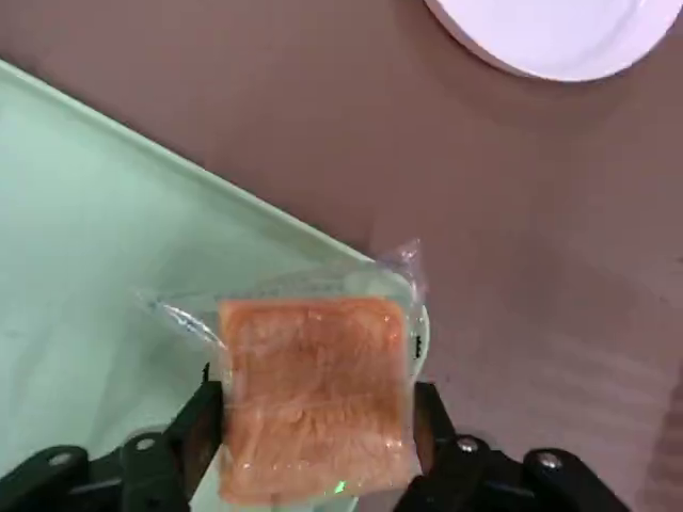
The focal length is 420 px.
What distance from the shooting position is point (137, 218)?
0.18m

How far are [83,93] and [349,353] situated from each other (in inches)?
6.07

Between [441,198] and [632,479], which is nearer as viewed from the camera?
[441,198]

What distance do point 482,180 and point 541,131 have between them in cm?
4.7

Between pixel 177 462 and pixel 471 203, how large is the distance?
17.8cm

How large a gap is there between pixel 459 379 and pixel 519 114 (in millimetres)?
147

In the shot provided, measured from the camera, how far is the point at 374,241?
0.21 m

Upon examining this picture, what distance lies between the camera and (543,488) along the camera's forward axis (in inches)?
3.54

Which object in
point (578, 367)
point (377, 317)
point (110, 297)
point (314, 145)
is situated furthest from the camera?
point (578, 367)

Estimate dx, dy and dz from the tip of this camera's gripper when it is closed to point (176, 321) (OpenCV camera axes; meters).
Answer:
(-0.066, -0.024, 0.027)

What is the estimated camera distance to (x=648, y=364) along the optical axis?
0.25 metres

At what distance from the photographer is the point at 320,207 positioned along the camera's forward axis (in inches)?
7.83

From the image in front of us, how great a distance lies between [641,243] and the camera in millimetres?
248

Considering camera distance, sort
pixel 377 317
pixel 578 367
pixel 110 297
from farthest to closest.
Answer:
pixel 578 367 > pixel 110 297 > pixel 377 317

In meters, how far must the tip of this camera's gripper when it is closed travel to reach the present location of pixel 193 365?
0.07

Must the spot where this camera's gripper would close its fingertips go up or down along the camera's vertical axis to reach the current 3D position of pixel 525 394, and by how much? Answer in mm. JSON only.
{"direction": "down", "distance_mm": 24}

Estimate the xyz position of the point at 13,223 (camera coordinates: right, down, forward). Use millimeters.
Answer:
(-134, -16, 167)

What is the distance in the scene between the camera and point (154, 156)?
0.18 m

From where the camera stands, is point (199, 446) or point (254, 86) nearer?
point (199, 446)

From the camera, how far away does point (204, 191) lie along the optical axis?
0.18 metres

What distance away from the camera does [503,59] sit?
8.21 inches

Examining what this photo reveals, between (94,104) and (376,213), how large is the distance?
0.13 m

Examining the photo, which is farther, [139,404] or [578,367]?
[578,367]

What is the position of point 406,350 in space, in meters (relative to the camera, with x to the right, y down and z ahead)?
(0.022, 0.031, 0.147)

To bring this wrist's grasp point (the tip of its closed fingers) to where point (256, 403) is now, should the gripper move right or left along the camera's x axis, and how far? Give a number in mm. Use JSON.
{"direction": "left", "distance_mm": 20}

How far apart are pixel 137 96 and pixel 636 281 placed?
0.29m

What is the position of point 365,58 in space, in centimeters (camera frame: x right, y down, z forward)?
(1.1, -10.0, 20.3)
